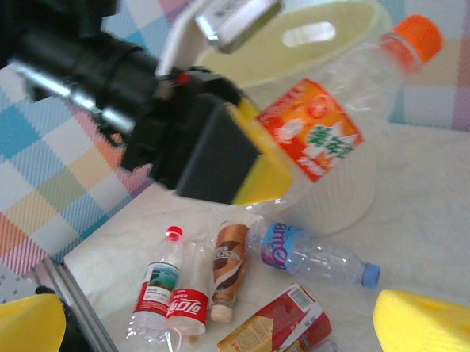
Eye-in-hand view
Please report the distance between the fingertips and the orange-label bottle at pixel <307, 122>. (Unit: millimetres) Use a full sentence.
Right now, the orange-label bottle at pixel <307, 122> is 132 millimetres from the gripper tips.
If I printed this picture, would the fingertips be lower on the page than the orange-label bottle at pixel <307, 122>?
Yes.
